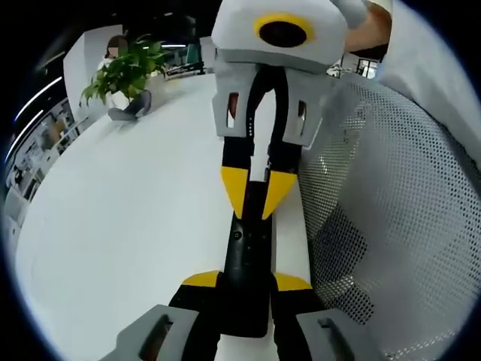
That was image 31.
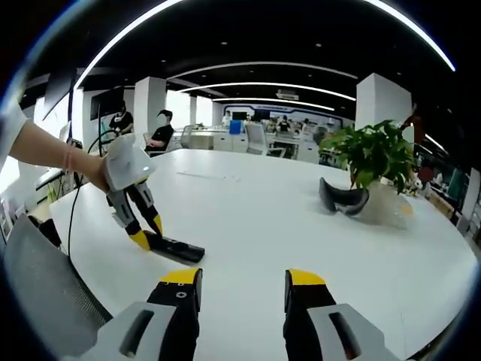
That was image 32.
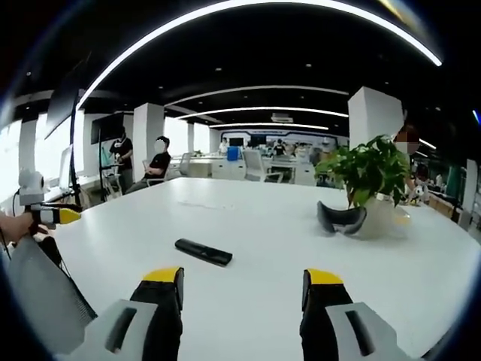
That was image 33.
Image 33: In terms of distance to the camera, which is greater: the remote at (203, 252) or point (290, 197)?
Of the remote at (203, 252) and point (290, 197), the one farther from the camera is point (290, 197).

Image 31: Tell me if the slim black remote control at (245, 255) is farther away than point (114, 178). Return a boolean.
False

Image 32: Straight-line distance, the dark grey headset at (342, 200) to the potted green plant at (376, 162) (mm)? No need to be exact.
distance from the dark grey headset at (342, 200) to the potted green plant at (376, 162) is roughly 166 millimetres

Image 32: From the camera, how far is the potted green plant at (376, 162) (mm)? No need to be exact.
The camera sees the potted green plant at (376, 162) at a depth of 325 millimetres.

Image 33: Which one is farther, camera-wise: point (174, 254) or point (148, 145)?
Between point (174, 254) and point (148, 145), the greater distance from the camera belongs to point (148, 145).

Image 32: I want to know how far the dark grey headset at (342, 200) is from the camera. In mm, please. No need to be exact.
Along the camera's viewing axis, the dark grey headset at (342, 200) is 423 millimetres out.

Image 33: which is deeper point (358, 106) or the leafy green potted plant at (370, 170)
Between point (358, 106) and the leafy green potted plant at (370, 170), the more distant from the lens is point (358, 106).

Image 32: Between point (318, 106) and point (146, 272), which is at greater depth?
For point (318, 106) versus point (146, 272), the deeper object is point (318, 106).

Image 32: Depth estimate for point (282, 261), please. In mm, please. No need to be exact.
In camera coordinates, point (282, 261) has a depth of 262 millimetres.

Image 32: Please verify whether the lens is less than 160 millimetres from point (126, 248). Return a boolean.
False

